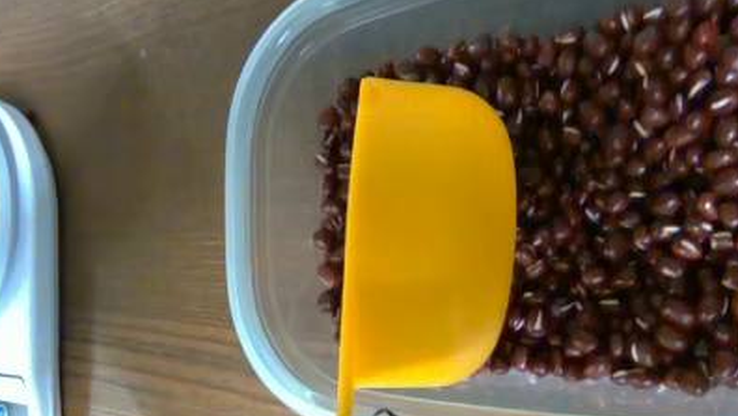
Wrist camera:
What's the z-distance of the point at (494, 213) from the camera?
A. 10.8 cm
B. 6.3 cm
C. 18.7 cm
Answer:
A
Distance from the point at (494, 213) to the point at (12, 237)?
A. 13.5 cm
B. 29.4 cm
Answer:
B
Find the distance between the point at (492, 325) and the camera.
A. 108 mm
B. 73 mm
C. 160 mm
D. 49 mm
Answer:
A
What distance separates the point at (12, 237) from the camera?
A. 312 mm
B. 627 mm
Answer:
A
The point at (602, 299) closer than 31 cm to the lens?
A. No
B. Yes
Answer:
B
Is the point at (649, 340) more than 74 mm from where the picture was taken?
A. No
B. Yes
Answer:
B
